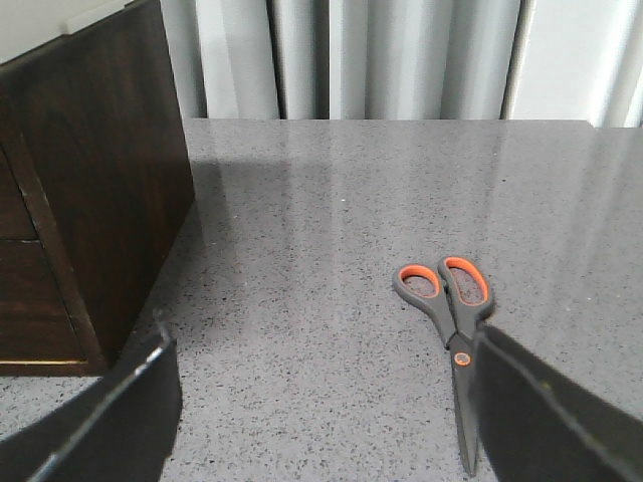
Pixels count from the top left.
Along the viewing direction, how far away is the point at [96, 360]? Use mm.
334

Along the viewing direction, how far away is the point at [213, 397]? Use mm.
327

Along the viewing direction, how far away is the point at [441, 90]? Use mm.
742

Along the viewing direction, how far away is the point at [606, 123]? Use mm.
717

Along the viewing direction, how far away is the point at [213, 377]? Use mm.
341

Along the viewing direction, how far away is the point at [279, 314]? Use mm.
392

